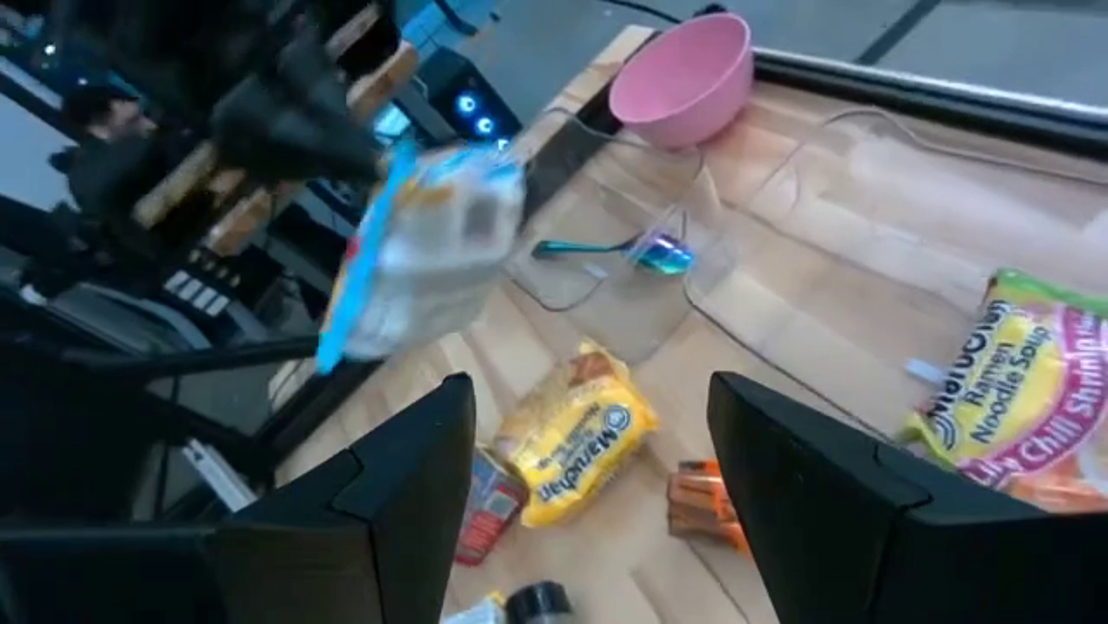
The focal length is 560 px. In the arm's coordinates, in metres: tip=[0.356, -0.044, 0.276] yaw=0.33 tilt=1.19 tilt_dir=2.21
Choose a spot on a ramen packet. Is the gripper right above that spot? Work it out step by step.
Ramen packet: pixel (1010, 423)
Where the gripper would land: below the image
Offset right in the image ≈ 0.083 m
Offset up in the image ≈ 0.081 m
Image right, in the arm's axes = (cos(yaw), sin(yaw)) = (cos(0.33), sin(0.33)) = (0.946, 0.324)
Image up, in the arm's axes = (-sin(yaw), cos(yaw)) = (-0.324, 0.946)
Move = offset right × image right + offset up × image up = 0.083 × (0.946, 0.324) + 0.081 × (-0.324, 0.946) = (0.052, 0.104) m
Goal = tip + move = (0.356, -0.044) + (0.052, 0.104) = (0.408, 0.060) m
Distance to move = √(0.052² + 0.104²) = 0.116 m
Lined up (within 0.02 m)? 0.116 ≥ 0.02, so no
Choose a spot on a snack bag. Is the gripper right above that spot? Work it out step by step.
Snack bag: pixel (579, 425)
Where the gripper would land: below the image
Offset right in the image ≈ -0.161 m
Offset up in the image ≈ 0.158 m
Image right, in the arm's axes = (cos(yaw), sin(yaw)) = (cos(0.33), sin(0.33)) = (0.946, 0.324)
Image up, in the arm's axes = (-sin(yaw), cos(yaw)) = (-0.324, 0.946)
Move = offset right × image right + offset up × image up = -0.161 × (0.946, 0.324) + 0.158 × (-0.324, 0.946) = (-0.203, 0.097) m
Goal = tip + move = (0.356, -0.044) + (-0.203, 0.097) = (0.153, 0.053) m
Distance to move = √((-0.203)² + 0.097²) = 0.225 m
Lined up (within 0.02 m)? 0.225 ≥ 0.02, so no
